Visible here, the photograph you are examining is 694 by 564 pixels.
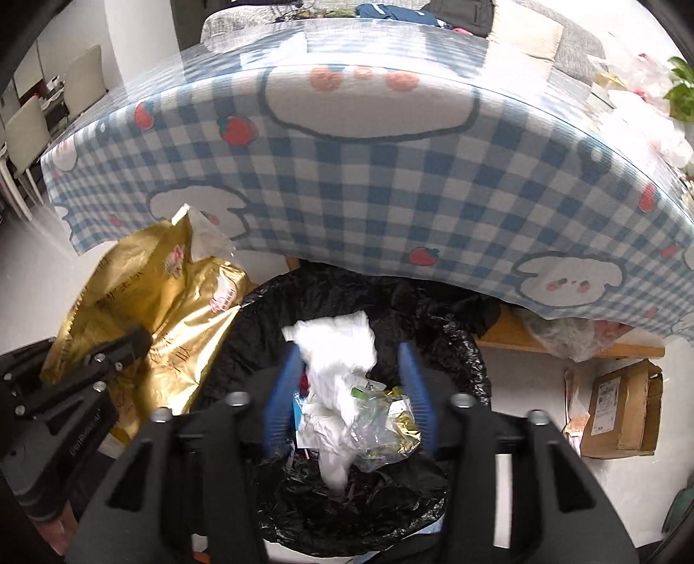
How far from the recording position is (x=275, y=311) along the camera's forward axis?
28.3 cm

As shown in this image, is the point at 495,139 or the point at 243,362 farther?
the point at 243,362

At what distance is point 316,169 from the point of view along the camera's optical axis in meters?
0.147

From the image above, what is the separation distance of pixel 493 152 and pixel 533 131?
2.5cm

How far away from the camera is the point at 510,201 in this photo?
0.134 m

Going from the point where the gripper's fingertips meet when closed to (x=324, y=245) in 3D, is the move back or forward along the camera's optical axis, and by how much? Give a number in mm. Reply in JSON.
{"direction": "forward", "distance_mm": 86}

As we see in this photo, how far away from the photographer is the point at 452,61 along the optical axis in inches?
4.57

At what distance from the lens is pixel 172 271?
14.3 cm

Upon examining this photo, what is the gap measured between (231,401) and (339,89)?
0.441 feet

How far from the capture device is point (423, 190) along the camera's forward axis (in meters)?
0.146

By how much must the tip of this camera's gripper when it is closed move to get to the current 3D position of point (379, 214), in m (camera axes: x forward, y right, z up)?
(0.042, 0.016, 0.081)

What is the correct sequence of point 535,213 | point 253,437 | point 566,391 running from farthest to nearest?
point 566,391 > point 535,213 > point 253,437

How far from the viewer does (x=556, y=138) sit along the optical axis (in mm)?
89

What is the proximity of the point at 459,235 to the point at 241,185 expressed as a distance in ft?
0.513

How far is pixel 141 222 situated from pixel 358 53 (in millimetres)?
273

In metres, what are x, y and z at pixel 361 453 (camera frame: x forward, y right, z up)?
(0.310, 0.011, -0.231)

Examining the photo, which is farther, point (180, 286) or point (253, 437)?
point (180, 286)

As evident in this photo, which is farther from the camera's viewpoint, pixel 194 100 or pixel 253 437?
pixel 194 100

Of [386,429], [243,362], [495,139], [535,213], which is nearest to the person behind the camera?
[495,139]

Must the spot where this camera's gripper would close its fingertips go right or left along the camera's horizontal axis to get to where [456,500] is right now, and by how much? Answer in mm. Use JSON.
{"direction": "right", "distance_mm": 21}

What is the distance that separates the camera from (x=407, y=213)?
0.165m

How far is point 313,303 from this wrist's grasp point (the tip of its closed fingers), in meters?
0.176

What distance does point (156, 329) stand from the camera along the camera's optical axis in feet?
0.460

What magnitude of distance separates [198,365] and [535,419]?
0.566ft

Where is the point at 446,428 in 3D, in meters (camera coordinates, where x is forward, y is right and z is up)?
(0.066, 0.027, -0.042)

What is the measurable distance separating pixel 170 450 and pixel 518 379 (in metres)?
0.586

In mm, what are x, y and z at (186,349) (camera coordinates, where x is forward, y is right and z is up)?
(142, -105, -42)
